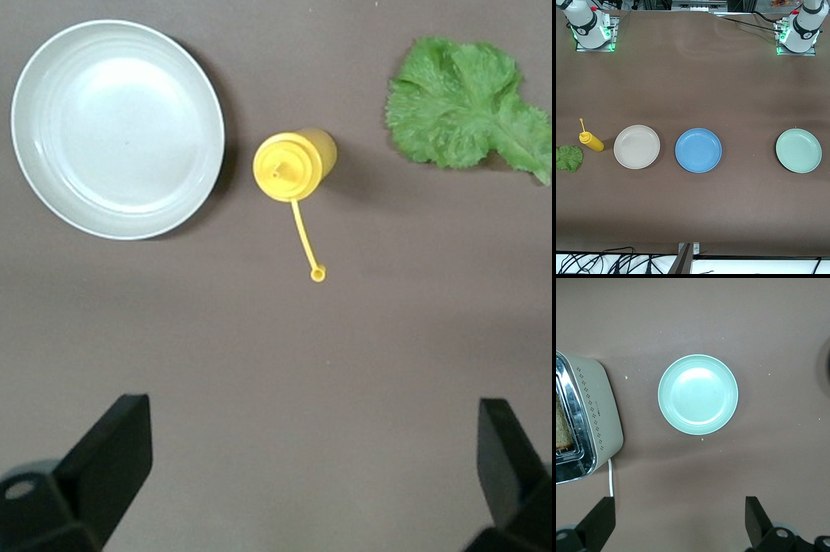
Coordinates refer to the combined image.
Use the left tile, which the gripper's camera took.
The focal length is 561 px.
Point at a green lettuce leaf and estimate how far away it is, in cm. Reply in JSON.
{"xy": [468, 122], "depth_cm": 49.2}
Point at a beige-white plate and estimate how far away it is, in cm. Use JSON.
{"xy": [116, 128], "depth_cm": 52.4}
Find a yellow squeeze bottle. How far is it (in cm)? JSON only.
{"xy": [292, 165], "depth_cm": 37.2}
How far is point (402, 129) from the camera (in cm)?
50.6
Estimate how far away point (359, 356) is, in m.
0.556
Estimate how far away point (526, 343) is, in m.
0.542
